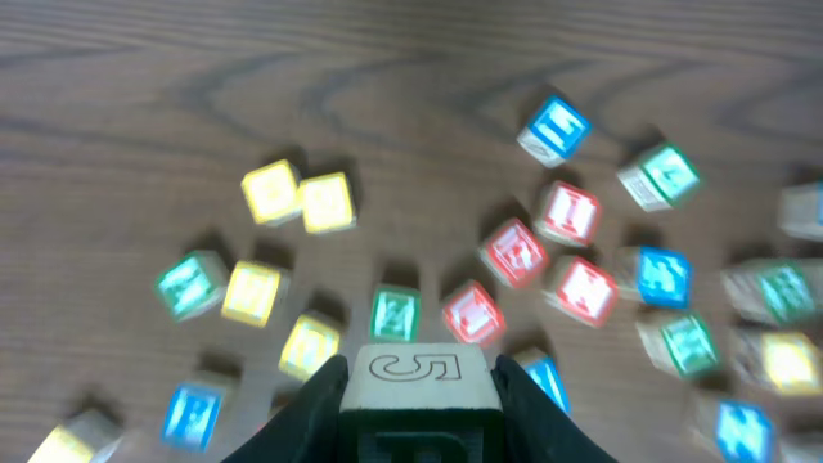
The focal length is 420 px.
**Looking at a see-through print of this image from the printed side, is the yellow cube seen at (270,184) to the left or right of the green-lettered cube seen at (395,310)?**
Left

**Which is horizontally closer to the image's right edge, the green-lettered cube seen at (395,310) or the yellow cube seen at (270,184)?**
The green-lettered cube

